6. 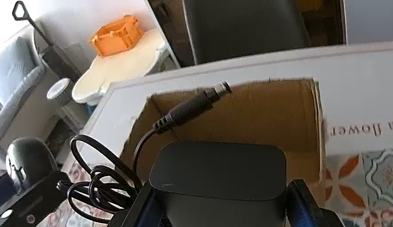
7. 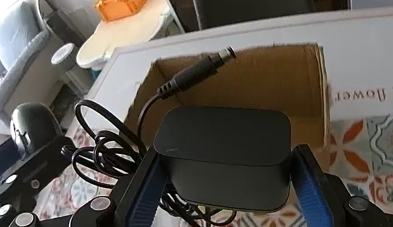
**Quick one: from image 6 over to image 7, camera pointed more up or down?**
down

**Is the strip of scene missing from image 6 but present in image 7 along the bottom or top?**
bottom

